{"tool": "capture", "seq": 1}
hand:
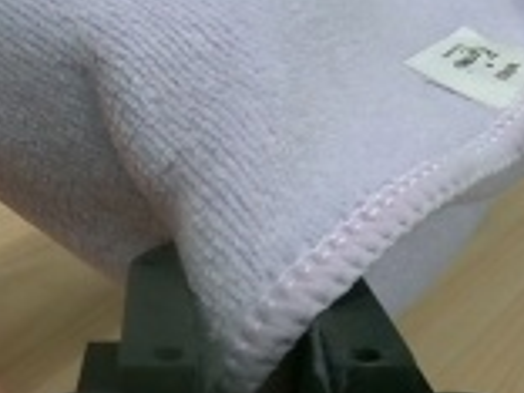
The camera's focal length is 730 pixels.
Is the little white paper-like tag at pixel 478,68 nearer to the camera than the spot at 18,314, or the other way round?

the little white paper-like tag at pixel 478,68

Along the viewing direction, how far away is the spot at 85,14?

100 mm

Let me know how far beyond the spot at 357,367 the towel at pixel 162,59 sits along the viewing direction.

21 mm

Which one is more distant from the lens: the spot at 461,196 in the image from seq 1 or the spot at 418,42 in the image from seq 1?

the spot at 418,42 in the image from seq 1

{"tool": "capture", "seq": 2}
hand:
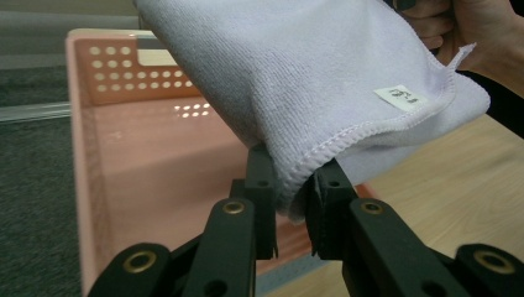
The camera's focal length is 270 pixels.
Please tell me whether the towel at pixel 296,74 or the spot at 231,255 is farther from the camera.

the towel at pixel 296,74

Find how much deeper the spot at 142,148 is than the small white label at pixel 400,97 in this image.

190 mm

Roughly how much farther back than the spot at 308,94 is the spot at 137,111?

244 mm

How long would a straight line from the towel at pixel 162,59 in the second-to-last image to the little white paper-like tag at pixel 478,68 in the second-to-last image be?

56 mm

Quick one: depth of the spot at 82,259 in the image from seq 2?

142 mm

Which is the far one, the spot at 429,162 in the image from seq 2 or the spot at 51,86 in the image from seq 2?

the spot at 51,86 in the image from seq 2

